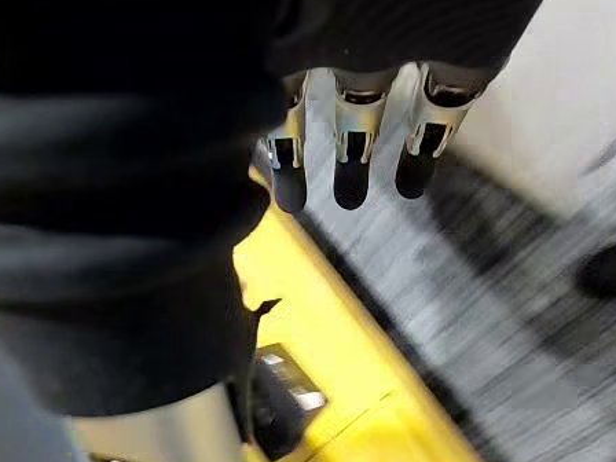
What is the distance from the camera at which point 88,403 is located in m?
0.065

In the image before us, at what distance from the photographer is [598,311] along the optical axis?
51.3 centimetres

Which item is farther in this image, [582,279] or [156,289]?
[582,279]

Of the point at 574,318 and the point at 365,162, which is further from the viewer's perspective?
the point at 574,318

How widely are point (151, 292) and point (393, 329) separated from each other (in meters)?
0.661

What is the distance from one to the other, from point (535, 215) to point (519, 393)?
252mm

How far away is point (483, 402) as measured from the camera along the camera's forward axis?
589mm

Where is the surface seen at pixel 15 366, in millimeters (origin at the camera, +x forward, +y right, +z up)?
(65, -45, -21)

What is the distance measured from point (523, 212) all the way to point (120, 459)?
603mm

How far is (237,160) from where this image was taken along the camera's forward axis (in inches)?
2.52

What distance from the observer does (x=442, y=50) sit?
0.081 m

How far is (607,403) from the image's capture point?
499 mm

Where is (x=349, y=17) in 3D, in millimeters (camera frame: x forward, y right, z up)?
(72, 7, 35)

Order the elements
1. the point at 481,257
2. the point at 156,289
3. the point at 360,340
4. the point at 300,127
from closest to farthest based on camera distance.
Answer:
the point at 156,289, the point at 300,127, the point at 360,340, the point at 481,257

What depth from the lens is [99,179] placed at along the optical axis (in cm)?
5.2

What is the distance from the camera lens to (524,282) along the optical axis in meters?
0.566

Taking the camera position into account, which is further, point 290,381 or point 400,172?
point 290,381

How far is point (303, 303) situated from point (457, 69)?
459 millimetres

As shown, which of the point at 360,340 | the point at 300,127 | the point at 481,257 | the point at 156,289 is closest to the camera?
the point at 156,289

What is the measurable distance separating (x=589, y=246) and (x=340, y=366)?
355 millimetres

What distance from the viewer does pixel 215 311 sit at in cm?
7.0

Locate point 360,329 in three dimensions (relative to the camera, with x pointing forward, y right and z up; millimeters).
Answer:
(498, 65, -120)

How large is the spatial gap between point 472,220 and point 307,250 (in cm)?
25.1
